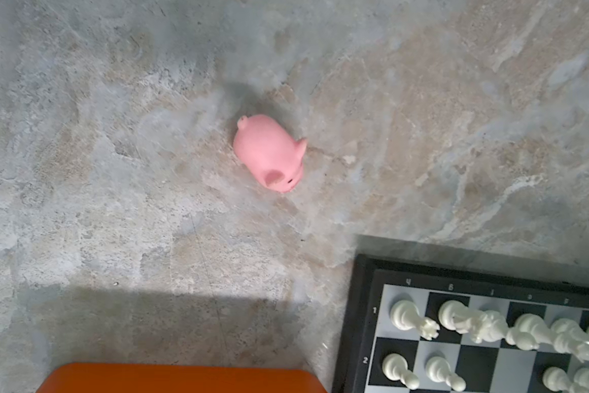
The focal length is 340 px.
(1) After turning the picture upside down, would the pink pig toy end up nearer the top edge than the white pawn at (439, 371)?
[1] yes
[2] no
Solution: [2]
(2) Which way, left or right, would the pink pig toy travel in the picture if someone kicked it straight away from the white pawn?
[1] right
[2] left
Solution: [2]
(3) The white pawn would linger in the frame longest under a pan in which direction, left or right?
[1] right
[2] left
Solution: [1]
